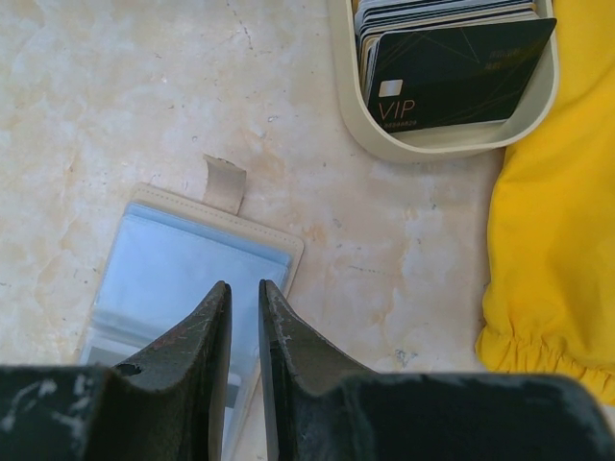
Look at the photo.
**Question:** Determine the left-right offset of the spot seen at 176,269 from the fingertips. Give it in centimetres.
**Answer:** 4.0 cm to the left.

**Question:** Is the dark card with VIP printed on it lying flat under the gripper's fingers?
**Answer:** No, the VIP card is in the cream container at the top right.

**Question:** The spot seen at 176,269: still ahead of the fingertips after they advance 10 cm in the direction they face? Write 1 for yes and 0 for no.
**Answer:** 0

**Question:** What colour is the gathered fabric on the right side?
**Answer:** Bright yellow.

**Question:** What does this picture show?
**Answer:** A dark gripper reaches over a mottled pale surface with a light blue, beige-edged flat item, a cream container of cards and some yellow cloth.

